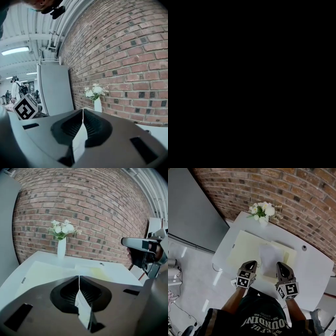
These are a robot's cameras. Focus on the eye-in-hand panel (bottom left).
The distance between the lens and the mat @ (45, 271) is 24 centimetres.
From the camera, the spot at pixel (98, 232) is more distant than the spot at pixel (74, 225) by 8 centimetres.
Relative to the camera, the spot at pixel (116, 219) sits at a depth of 45 centimetres.
Along the camera's viewing axis, the spot at pixel (83, 208) is 35 centimetres out.
A string stretched from the spot at pixel (98, 232) to the spot at pixel (116, 219) would measure 27 centimetres.
The z-distance from the camera to the spot at pixel (61, 218) is 35 centimetres.
The camera is separated from the spot at pixel (92, 209) by 37 centimetres.
The spot at pixel (98, 239) appears at a camera distance of 51 centimetres.
